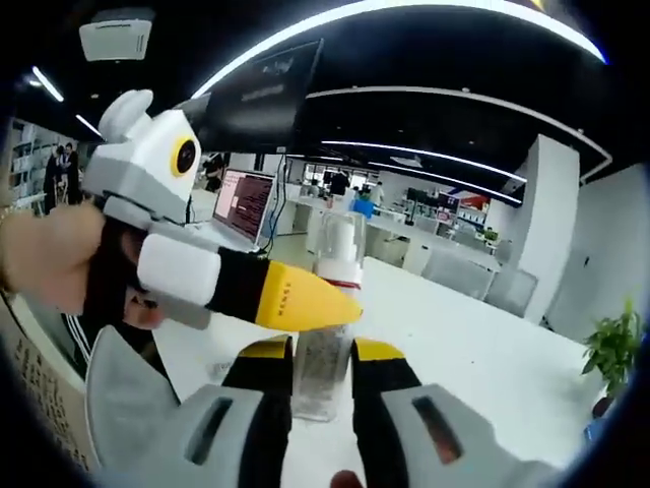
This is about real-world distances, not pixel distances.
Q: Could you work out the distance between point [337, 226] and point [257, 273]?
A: 0.056 meters
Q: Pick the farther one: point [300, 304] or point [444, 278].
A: Point [444, 278]
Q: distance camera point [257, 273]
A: 0.077 meters
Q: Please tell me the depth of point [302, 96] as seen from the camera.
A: 0.417 meters
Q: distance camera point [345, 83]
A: 2.484 meters
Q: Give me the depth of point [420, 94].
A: 2.175 meters
